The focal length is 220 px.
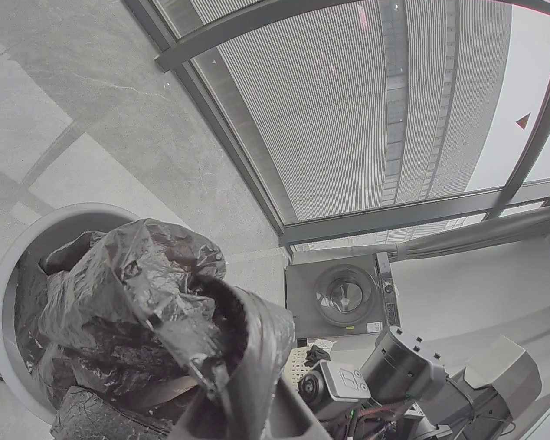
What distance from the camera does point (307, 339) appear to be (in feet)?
4.970

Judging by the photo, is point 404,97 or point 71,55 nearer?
point 71,55

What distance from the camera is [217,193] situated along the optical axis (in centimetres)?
86.2

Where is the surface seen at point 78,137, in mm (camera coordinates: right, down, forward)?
(-388, -175, 335)

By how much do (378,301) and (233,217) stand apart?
1.134 metres

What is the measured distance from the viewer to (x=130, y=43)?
478mm

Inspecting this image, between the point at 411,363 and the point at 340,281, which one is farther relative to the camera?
the point at 340,281

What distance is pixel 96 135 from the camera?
376 mm

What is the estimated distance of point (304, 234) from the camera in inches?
63.73

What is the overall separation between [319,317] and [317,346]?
0.745ft

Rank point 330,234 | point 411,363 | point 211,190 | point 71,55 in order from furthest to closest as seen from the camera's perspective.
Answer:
point 330,234 > point 211,190 > point 71,55 > point 411,363

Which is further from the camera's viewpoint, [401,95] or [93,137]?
[401,95]

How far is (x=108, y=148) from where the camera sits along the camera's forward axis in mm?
409

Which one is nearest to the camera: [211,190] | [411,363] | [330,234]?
[411,363]

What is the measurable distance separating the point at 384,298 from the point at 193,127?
1493 mm

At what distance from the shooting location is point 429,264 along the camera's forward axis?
5.688 feet

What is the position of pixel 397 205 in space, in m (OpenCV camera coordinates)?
(0.856, -0.110, 1.489)

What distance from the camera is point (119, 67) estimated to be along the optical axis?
44.1 centimetres

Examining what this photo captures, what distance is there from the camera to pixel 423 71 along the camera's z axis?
2.398ft

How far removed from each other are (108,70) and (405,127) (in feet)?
3.831

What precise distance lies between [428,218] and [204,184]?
4.852ft

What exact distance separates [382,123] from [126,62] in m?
1.017

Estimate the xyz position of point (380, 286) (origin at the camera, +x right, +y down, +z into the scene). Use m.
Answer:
(0.732, 0.444, 1.447)
